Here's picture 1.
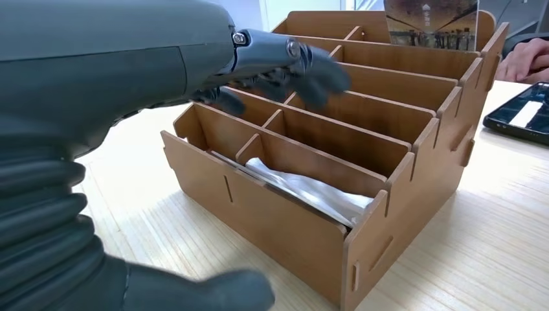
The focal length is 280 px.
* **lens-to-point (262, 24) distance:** 0.467 m
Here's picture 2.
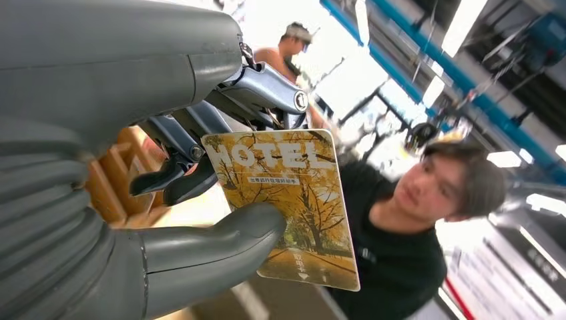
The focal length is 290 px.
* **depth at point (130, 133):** 0.367 m
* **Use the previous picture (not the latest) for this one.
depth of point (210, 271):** 0.199 m
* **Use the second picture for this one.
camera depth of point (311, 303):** 0.277 m
